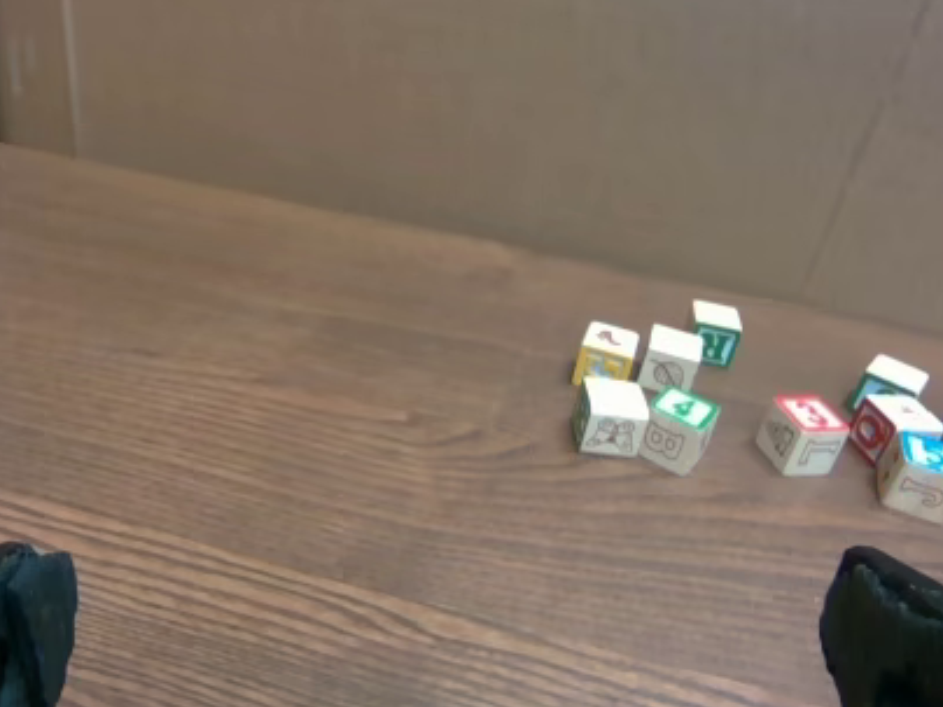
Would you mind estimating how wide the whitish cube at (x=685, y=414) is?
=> 3 cm
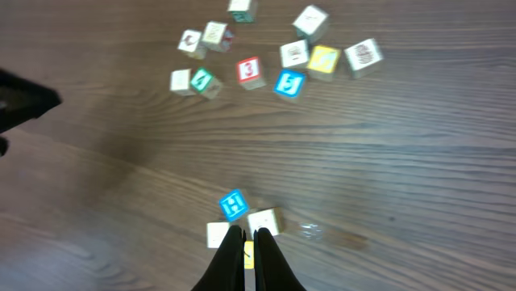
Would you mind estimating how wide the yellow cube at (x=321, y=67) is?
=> 3 cm
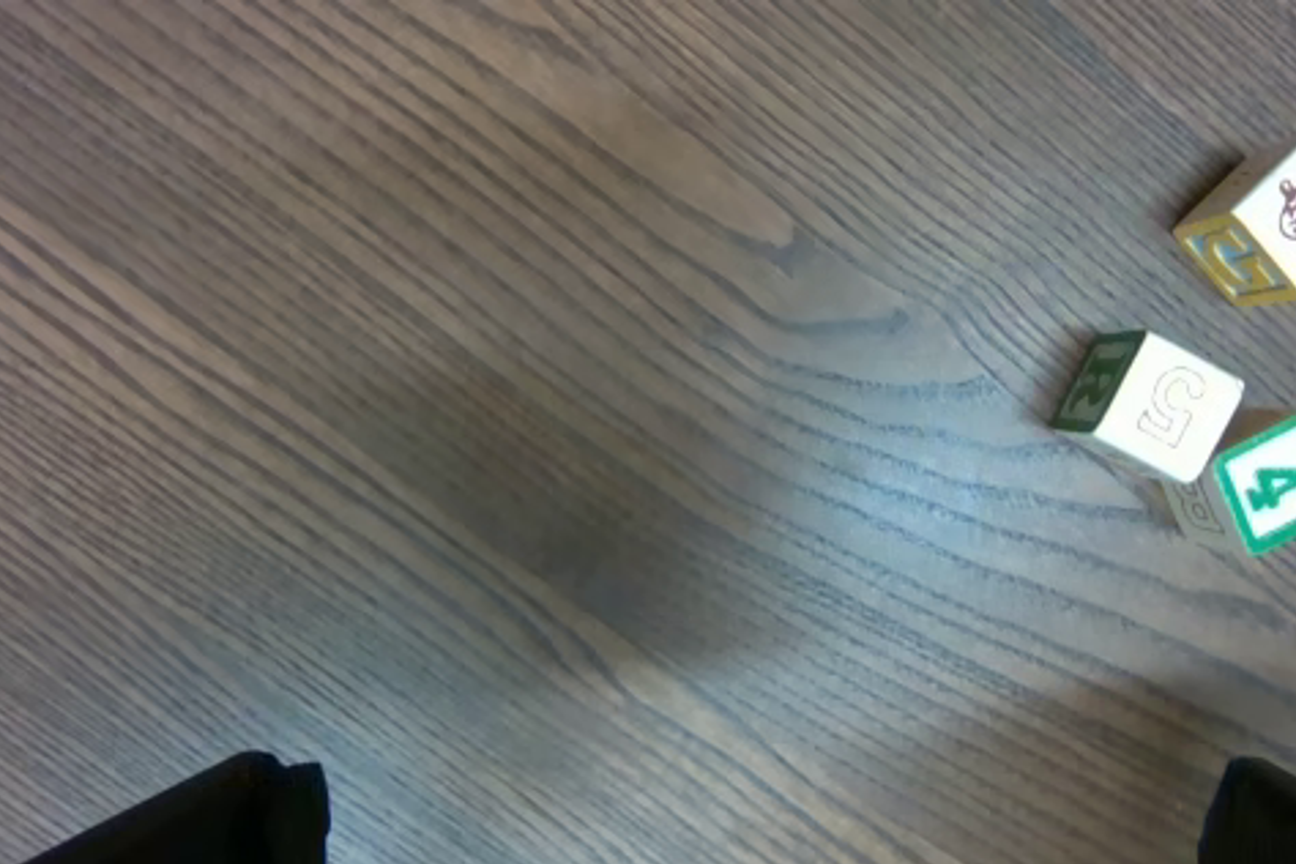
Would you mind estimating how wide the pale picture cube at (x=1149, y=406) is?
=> 4 cm
